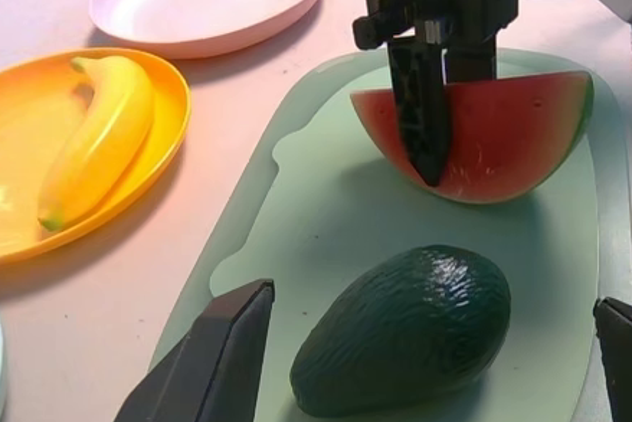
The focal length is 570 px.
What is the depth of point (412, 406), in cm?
22.8
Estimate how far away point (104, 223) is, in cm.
31.9
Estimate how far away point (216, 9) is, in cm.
45.7
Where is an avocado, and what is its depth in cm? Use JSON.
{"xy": [413, 330], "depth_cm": 19.4}
